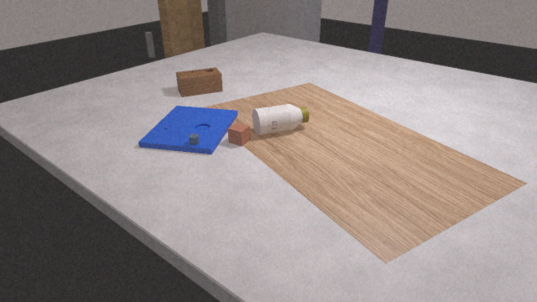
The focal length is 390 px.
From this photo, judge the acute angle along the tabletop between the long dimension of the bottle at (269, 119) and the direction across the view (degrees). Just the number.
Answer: 19
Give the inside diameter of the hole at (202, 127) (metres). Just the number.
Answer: 0.030
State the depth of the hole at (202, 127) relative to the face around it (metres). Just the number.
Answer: 0.004
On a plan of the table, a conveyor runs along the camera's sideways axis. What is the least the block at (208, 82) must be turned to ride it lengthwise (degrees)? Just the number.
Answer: 22
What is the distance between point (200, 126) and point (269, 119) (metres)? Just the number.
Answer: 0.141
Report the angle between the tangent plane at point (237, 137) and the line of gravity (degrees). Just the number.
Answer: 0
